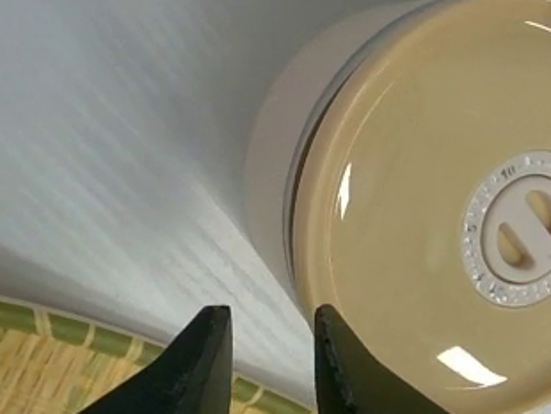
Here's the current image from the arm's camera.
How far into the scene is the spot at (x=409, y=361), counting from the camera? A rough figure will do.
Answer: Depth: 18 cm.
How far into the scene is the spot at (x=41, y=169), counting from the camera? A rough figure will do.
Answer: Depth: 22 cm.
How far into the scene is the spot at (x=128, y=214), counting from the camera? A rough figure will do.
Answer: Depth: 23 cm.
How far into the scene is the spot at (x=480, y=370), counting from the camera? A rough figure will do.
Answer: Depth: 19 cm.
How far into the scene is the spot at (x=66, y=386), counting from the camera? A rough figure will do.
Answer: Depth: 23 cm.
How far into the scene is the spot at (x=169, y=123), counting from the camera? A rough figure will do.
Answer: Depth: 22 cm.
